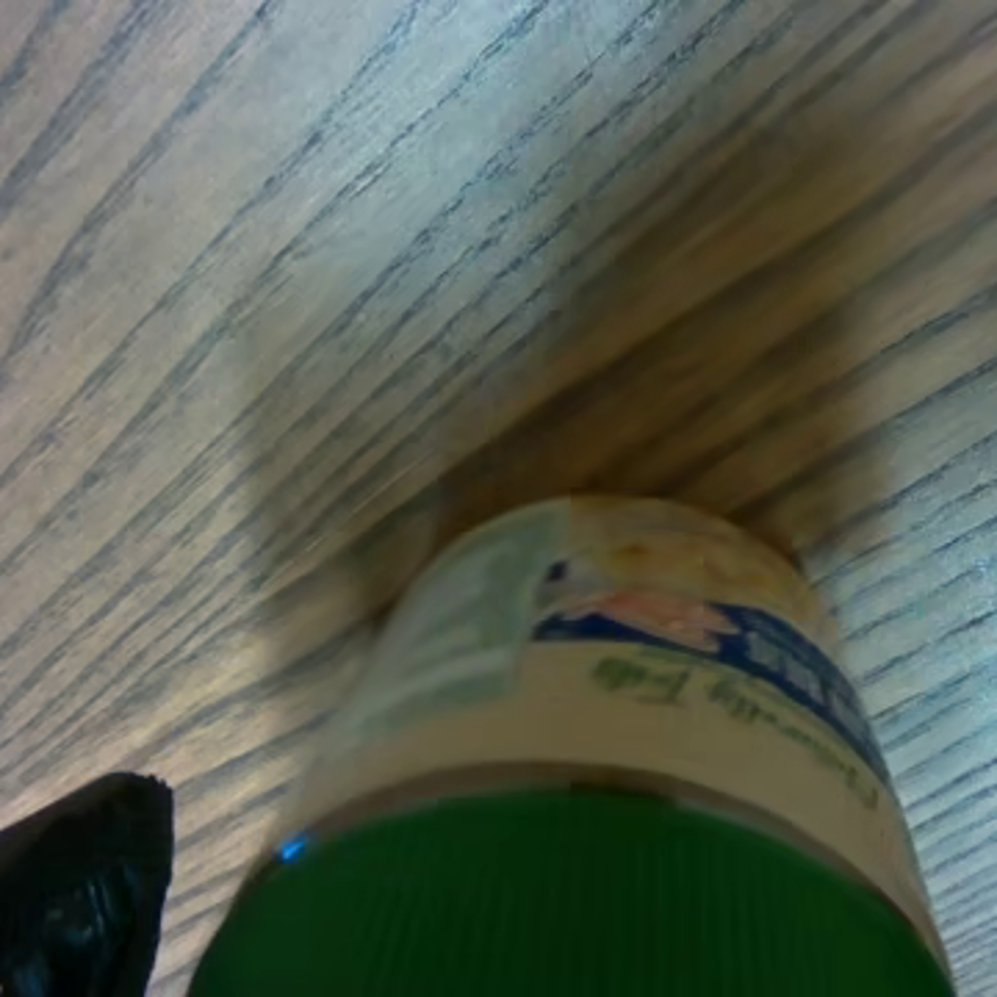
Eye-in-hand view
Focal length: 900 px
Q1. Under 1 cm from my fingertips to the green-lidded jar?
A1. No

